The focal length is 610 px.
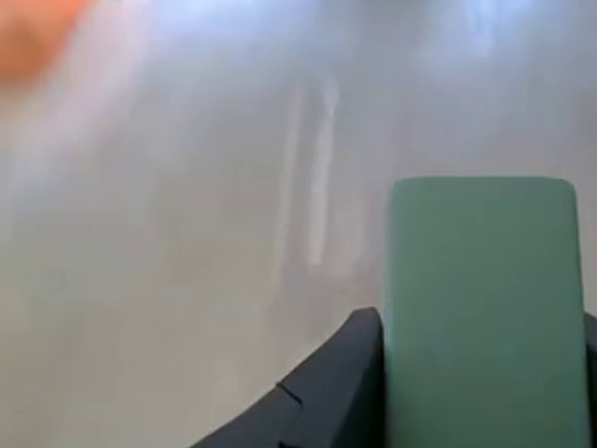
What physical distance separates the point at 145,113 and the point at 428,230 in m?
0.379

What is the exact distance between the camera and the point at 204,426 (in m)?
0.301

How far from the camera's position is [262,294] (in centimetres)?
33.5

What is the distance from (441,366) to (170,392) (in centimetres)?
25.5

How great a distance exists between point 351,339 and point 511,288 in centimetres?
2.5

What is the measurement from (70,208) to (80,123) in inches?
2.98

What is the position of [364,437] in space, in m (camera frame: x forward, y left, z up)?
(0.080, -0.009, -0.028)

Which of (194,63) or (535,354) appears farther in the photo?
(194,63)

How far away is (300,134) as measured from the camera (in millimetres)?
395

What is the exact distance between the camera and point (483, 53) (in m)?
0.395

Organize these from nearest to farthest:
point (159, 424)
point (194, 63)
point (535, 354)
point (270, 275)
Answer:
point (535, 354)
point (159, 424)
point (270, 275)
point (194, 63)

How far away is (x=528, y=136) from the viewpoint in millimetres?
347

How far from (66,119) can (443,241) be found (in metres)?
0.419

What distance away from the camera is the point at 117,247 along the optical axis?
380 mm

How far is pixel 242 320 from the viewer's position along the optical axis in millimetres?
328

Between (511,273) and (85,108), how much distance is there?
426 millimetres

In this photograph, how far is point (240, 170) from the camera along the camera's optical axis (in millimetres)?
390

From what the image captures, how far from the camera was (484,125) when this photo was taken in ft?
1.182

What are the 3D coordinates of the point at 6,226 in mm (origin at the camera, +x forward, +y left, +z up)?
(414, 180, -2)

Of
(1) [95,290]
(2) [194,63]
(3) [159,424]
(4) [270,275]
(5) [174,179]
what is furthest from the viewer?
(2) [194,63]

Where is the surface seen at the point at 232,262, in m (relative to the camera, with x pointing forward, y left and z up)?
(0.352, 0.035, -0.022)

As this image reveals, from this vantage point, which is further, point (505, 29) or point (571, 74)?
point (505, 29)

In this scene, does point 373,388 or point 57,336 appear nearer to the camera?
point 373,388
